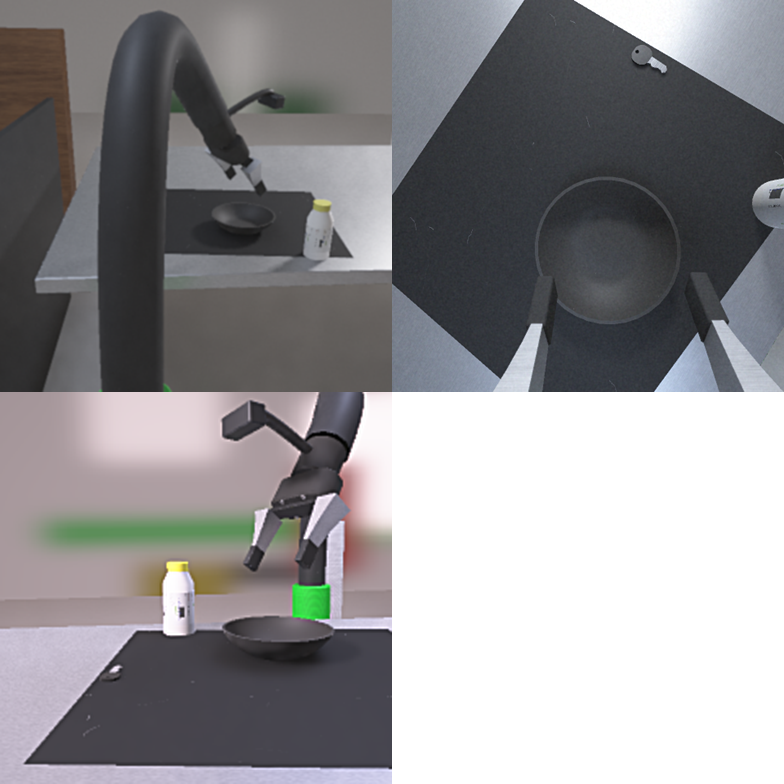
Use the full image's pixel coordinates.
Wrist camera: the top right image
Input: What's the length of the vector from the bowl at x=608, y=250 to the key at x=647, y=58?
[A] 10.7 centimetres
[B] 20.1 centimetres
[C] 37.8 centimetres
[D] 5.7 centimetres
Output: B
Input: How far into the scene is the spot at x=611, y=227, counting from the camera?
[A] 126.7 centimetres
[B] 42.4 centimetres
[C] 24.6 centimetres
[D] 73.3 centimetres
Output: C
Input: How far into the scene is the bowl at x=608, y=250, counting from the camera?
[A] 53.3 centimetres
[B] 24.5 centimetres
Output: B
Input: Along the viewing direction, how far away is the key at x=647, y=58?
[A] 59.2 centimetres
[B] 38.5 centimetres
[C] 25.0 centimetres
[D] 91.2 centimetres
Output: C
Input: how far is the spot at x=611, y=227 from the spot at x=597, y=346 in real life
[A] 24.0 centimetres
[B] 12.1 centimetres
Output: B
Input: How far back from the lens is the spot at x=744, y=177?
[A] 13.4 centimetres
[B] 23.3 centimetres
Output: B
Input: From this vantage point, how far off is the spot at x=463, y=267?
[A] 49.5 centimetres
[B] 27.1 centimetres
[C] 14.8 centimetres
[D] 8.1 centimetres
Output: B
